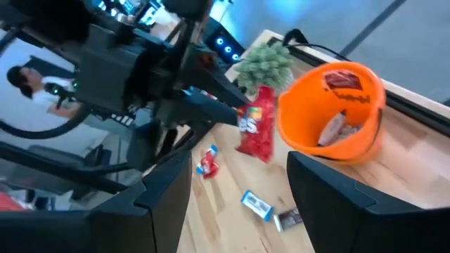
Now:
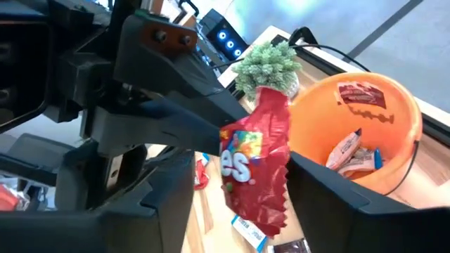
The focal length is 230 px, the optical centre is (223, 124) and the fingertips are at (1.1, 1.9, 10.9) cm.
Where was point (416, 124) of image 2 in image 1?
[381, 97]
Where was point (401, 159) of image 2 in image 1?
[370, 125]
